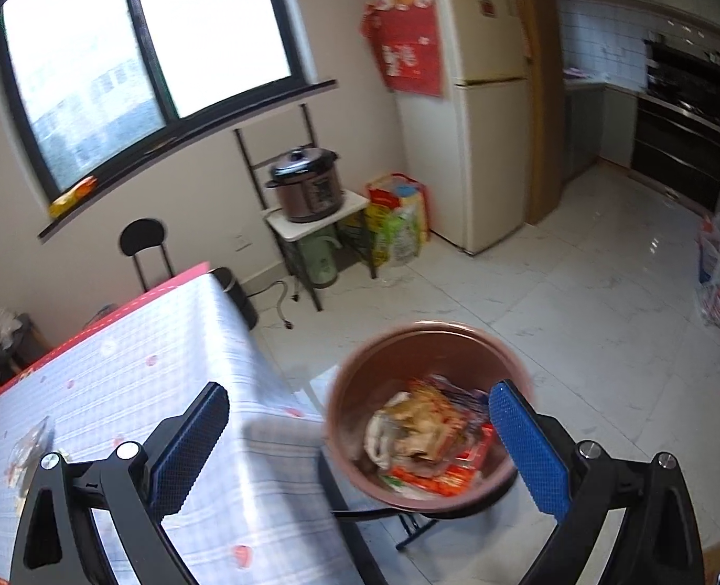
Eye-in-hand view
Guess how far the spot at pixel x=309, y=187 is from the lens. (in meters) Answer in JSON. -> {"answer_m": 1.16}
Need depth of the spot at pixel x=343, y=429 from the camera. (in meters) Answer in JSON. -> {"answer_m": 0.39}
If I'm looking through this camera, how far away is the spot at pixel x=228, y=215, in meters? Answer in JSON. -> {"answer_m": 1.42}
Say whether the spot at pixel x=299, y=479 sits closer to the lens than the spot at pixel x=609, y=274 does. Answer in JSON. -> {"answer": true}
